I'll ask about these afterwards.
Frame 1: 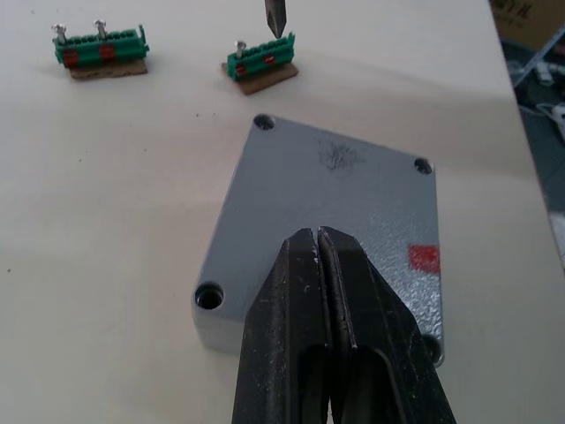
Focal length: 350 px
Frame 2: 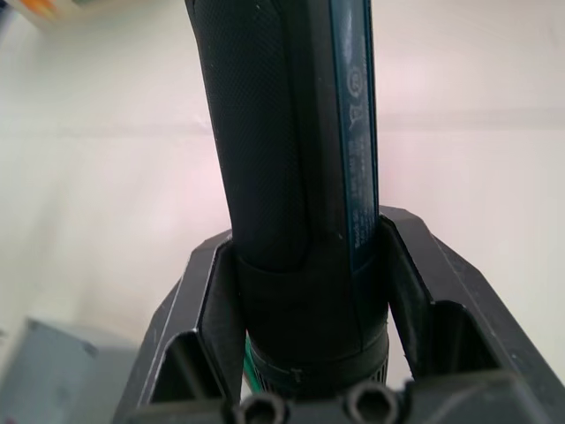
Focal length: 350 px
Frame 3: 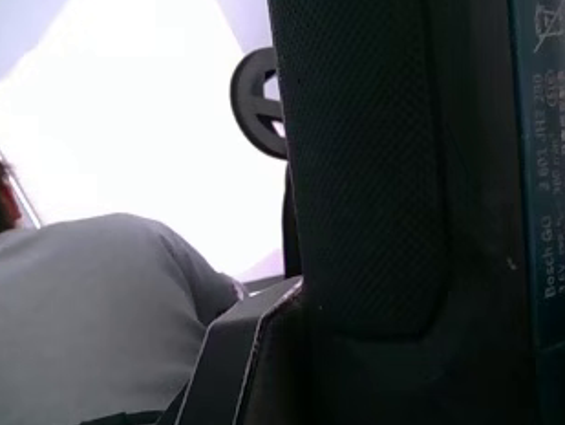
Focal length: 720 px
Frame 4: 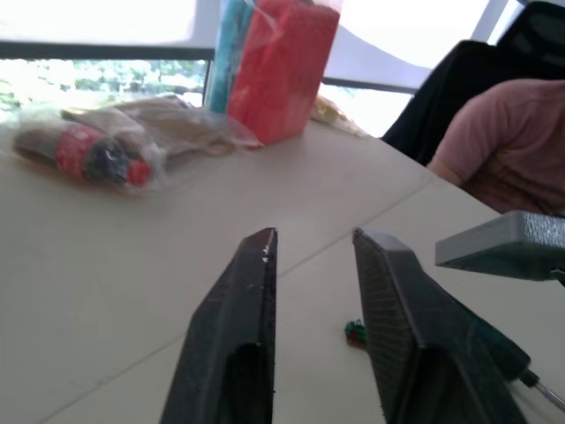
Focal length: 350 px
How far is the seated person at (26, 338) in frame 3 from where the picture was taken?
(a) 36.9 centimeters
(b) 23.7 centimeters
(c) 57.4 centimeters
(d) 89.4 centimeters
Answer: (d) 89.4 centimeters
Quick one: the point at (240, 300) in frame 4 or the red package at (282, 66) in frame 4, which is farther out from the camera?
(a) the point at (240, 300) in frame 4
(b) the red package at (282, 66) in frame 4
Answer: (b) the red package at (282, 66) in frame 4
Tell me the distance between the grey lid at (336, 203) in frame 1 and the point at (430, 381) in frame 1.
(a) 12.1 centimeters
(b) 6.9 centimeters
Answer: (b) 6.9 centimeters
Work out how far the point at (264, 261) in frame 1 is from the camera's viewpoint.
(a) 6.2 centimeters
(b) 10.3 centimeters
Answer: (b) 10.3 centimeters
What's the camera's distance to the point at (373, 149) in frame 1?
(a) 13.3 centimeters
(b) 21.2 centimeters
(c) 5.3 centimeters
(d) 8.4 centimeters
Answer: (a) 13.3 centimeters
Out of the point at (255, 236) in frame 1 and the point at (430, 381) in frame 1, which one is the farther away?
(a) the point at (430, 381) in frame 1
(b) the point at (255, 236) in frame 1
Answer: (b) the point at (255, 236) in frame 1
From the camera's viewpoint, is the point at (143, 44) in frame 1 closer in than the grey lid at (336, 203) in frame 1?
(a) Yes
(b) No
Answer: (b) No
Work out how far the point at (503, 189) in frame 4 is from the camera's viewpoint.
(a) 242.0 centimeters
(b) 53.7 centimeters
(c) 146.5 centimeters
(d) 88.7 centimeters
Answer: (d) 88.7 centimeters
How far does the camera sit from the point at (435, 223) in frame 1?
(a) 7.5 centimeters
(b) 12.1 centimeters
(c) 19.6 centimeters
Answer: (b) 12.1 centimeters
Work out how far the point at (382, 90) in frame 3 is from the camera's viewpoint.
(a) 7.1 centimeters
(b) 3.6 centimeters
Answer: (a) 7.1 centimeters
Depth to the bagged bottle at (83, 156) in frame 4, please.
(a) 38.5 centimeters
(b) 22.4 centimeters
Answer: (a) 38.5 centimeters
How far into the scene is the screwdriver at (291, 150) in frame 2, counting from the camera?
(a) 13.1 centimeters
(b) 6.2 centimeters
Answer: (b) 6.2 centimeters
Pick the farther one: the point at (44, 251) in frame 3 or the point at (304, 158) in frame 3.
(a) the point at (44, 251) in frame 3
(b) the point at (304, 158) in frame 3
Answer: (a) the point at (44, 251) in frame 3
